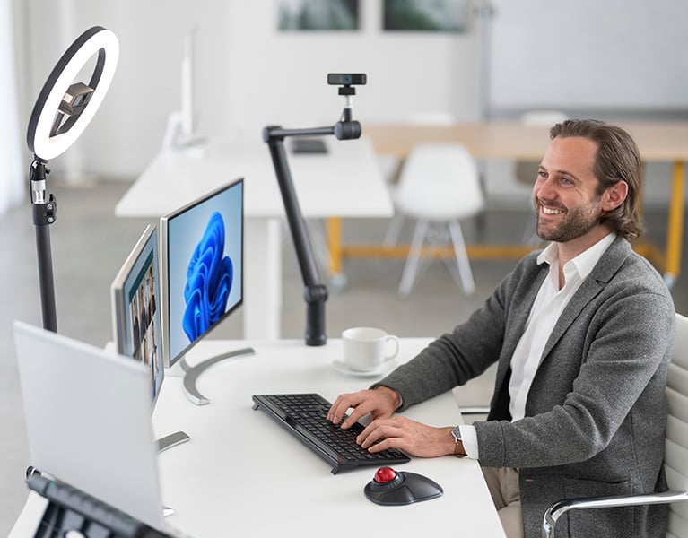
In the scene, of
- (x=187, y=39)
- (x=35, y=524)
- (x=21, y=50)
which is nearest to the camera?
(x=35, y=524)

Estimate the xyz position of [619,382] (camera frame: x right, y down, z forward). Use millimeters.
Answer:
(485, 200, 1749)

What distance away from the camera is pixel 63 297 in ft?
15.8

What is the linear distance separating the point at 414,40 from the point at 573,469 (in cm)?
568

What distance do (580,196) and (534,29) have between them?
5121 millimetres

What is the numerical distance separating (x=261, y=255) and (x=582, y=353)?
6.43 ft

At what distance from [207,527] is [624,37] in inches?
235

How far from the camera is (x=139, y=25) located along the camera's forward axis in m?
7.26

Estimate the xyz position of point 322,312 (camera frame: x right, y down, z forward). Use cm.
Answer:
(-5, 10, 237)

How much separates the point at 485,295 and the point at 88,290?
6.47 feet

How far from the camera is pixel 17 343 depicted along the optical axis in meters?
1.29

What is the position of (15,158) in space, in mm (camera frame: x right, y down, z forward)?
(-2226, -751, 6734)

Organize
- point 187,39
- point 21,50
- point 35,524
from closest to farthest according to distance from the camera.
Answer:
point 35,524
point 187,39
point 21,50

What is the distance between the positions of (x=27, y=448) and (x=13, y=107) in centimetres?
405

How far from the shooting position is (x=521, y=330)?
205cm

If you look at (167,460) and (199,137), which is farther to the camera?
(199,137)

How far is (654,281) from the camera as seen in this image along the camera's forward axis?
1.85 m

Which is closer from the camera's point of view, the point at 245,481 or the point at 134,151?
the point at 245,481

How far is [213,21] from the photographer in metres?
7.27

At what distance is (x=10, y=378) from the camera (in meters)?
3.81

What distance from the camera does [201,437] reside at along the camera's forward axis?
1855 mm

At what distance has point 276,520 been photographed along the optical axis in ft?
5.11

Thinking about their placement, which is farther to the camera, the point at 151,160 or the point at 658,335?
the point at 151,160
